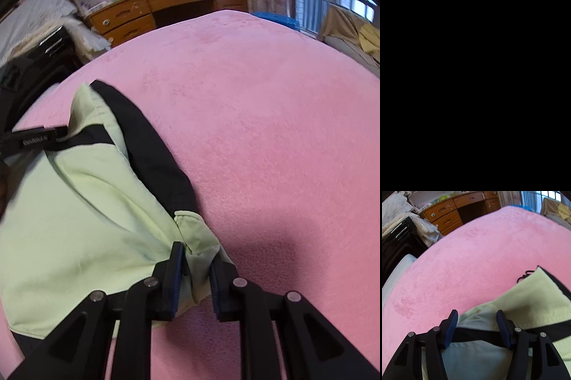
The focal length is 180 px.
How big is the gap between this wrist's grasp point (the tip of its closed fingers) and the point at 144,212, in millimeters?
52

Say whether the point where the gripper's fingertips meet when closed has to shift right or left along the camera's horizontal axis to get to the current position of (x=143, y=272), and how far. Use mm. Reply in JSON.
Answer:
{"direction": "left", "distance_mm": 42}

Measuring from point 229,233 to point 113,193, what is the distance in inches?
4.24

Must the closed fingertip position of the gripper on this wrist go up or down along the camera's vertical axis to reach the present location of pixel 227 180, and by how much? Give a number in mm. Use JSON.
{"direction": "up", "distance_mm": 52}

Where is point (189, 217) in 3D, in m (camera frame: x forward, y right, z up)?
(0.127, 0.000, -0.019)

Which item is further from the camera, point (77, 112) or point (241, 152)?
point (77, 112)

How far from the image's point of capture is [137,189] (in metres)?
0.15

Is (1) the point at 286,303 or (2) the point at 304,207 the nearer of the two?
(1) the point at 286,303

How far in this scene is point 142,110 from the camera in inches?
8.17

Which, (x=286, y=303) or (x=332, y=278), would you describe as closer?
(x=286, y=303)

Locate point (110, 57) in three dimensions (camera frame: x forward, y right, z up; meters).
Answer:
(0.343, -0.211, 0.353)

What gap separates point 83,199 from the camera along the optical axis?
0.16m

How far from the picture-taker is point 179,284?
0.08 m

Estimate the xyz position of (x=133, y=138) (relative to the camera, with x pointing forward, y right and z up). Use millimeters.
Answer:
(175, -59, 54)

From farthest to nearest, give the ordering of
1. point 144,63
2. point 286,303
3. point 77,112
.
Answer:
1. point 144,63
2. point 77,112
3. point 286,303

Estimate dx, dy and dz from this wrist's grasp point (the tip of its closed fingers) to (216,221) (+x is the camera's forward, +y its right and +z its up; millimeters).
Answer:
(13, 15, 20)

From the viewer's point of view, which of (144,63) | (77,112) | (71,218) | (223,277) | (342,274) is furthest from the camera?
(144,63)

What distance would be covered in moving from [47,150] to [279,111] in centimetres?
31.5

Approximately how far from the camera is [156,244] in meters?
0.13

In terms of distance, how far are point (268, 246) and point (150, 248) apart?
0.305ft

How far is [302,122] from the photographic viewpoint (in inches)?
6.32

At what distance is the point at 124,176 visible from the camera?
0.15 meters

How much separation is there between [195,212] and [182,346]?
11.4 centimetres

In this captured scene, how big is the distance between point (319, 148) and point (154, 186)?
0.17m

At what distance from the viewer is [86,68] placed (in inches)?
13.96

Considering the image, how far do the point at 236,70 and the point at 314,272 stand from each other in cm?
27.3

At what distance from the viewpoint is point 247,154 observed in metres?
0.16
